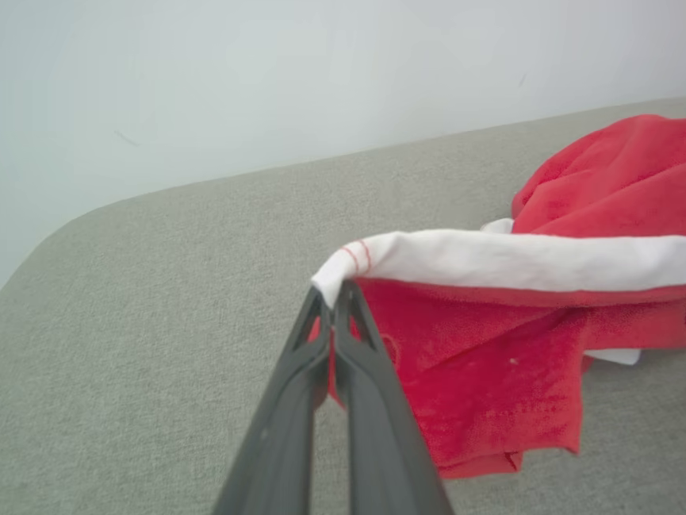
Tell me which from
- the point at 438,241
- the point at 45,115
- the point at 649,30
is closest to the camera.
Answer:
the point at 438,241

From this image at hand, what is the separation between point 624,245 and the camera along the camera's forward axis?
5.22 inches

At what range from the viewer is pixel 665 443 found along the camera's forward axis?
15.9 cm

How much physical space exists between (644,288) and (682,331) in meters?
0.043

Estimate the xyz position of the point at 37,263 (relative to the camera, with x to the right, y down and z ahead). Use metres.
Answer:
(-0.279, 0.006, 0.336)

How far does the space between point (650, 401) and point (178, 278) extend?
0.273 metres

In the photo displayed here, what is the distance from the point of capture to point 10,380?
0.226 m

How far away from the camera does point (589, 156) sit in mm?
236

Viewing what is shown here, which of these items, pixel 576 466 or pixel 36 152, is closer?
pixel 576 466

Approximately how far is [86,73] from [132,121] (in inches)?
2.85

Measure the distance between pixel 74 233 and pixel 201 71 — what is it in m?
0.252

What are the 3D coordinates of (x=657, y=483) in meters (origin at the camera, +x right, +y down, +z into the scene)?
(0.123, 0.089, 0.150)

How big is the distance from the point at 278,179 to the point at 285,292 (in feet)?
0.563

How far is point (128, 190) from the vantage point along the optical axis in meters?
0.541

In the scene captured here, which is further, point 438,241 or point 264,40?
point 264,40

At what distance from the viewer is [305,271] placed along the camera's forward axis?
0.832ft

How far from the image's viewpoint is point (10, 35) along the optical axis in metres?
0.406

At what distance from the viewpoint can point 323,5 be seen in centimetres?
45.5

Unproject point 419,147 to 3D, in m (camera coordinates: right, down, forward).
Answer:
(0.079, -0.114, 0.401)

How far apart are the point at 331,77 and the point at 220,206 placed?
10.61 inches

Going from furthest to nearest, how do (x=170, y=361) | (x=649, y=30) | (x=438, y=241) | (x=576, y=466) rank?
(x=649, y=30) > (x=170, y=361) > (x=576, y=466) > (x=438, y=241)

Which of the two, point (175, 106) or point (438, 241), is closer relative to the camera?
point (438, 241)

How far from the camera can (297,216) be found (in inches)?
12.10
